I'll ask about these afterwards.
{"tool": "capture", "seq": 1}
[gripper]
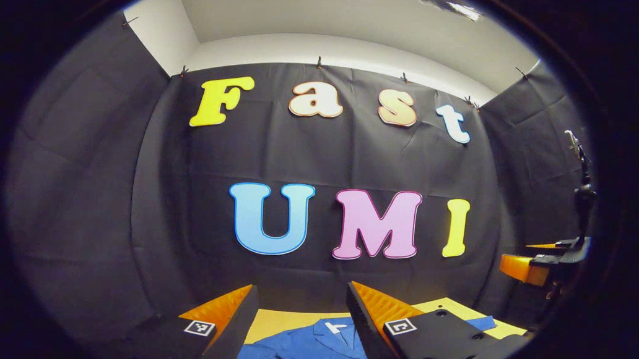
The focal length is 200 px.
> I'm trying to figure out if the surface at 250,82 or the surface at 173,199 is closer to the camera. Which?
The surface at 173,199.
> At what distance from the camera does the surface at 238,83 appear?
About 0.780 m from the camera.
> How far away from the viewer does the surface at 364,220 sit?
I'd say 0.708 m.
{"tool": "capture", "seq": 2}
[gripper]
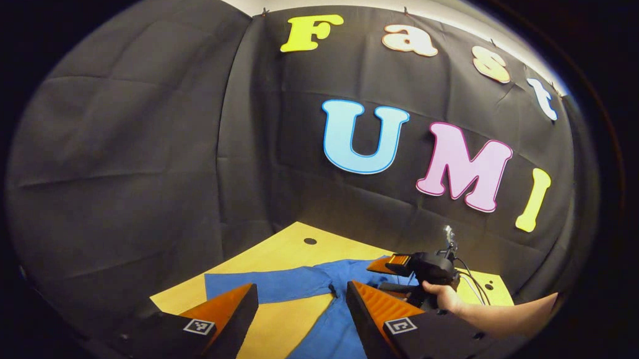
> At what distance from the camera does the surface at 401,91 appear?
Maybe 0.607 m.
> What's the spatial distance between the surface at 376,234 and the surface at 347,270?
Close to 0.276 m.
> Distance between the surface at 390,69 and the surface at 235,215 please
That's roughly 0.959 m.
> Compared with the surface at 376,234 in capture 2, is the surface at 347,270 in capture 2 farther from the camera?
no
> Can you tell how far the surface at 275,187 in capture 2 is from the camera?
Roughly 0.883 m.
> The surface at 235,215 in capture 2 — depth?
0.837 m.
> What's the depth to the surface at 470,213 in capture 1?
The camera is 0.723 m from the surface at 470,213 in capture 1.
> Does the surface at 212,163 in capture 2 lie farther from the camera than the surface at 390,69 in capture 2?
yes
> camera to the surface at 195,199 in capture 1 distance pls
It's 0.698 m away.
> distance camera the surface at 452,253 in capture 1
The surface at 452,253 in capture 1 sits about 0.690 m away.
